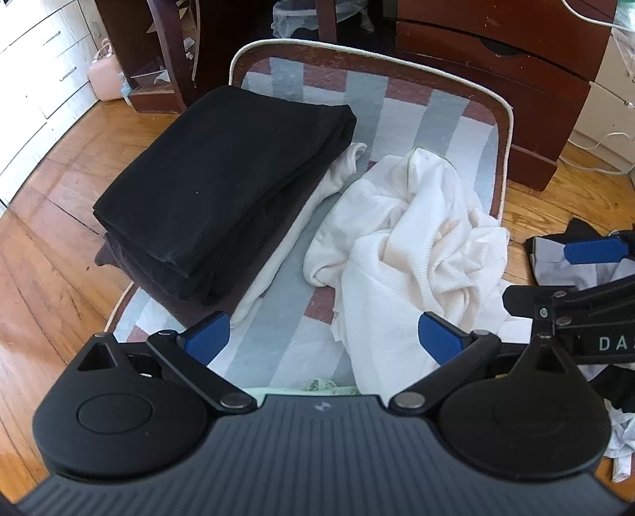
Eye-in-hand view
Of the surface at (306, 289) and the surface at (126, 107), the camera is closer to the surface at (306, 289).
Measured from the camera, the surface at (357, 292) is 13.0in away.
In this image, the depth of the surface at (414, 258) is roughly 11.4in.
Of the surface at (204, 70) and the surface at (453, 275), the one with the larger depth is the surface at (204, 70).
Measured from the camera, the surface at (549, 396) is 2.0in away.
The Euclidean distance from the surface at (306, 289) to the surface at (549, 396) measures 15.1in.
